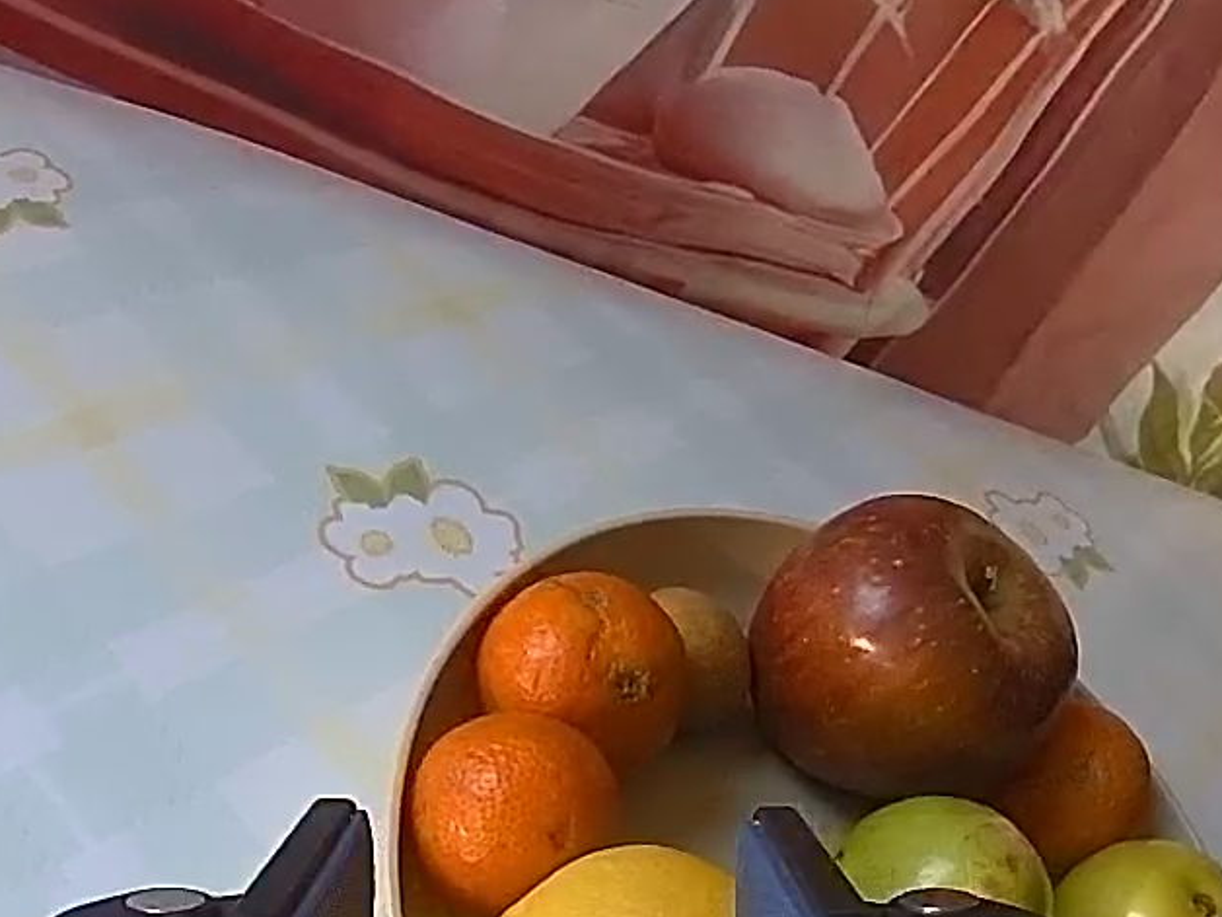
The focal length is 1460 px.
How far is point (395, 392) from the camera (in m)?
0.34
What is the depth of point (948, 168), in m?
0.50
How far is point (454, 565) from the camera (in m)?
0.31
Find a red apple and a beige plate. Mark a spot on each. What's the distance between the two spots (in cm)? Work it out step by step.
Red apple: pixel (909, 637), depth ≈ 26.2 cm
Beige plate: pixel (715, 777), depth ≈ 28.3 cm
Difference across the image ≈ 4.5 cm
Depth difference = 28.3 − 26.2 = 2.1 cm
Distance = √(difference across the image² + depth difference²) = √(4.5² + 2.1²) = 5.0 cm
